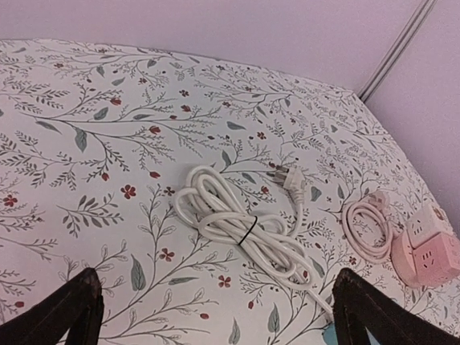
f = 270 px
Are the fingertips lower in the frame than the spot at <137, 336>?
no
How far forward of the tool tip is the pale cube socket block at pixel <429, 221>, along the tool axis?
18.5 centimetres
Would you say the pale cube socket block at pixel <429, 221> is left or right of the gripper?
right
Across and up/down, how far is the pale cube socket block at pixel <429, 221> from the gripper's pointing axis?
32.5 centimetres to the right, 15.0 centimetres down
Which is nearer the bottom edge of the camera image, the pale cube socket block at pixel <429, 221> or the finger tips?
the finger tips
